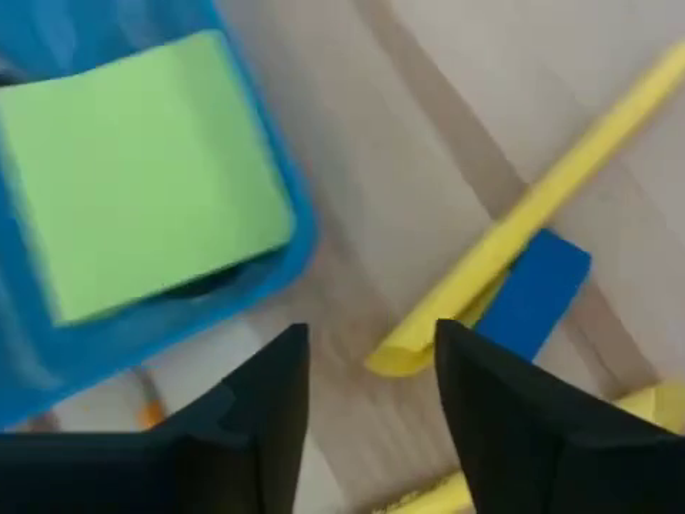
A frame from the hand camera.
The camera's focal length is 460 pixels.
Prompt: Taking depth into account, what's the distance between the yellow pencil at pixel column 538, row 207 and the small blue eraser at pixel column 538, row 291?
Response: 2.6 centimetres

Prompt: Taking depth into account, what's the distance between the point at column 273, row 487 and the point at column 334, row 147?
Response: 12.1 centimetres

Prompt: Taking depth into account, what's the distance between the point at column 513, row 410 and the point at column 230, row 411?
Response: 4.2 centimetres

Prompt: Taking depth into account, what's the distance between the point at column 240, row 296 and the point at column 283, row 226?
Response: 2.8 centimetres

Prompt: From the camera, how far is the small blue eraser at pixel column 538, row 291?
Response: 14.4 centimetres

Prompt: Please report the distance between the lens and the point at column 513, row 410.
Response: 7.0 centimetres

